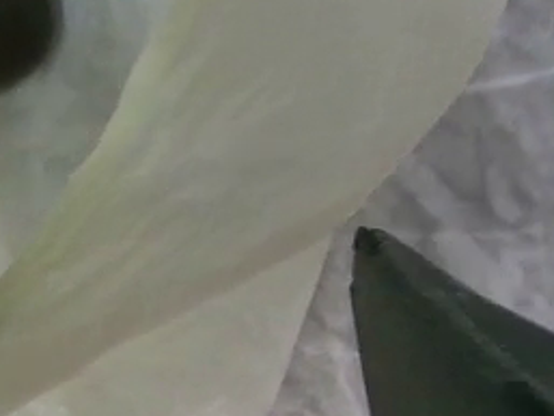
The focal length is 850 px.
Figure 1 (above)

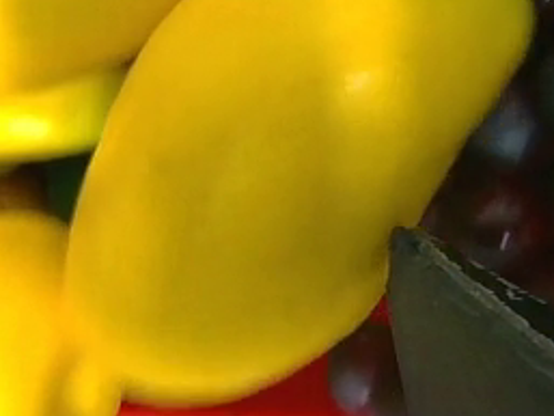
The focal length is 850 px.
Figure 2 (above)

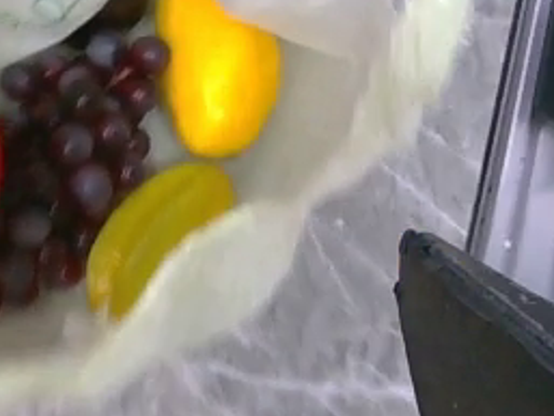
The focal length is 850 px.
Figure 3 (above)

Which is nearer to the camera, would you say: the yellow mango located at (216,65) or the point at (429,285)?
point at (429,285)
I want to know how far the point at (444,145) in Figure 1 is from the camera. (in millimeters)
242
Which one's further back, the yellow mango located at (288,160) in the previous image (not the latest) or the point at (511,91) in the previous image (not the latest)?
point at (511,91) in the previous image (not the latest)
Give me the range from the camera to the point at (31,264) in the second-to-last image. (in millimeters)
199
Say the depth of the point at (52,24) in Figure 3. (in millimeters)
384
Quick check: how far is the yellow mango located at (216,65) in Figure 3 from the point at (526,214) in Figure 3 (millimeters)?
208
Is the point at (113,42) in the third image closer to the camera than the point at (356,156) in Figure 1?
No
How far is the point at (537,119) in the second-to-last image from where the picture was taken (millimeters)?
159
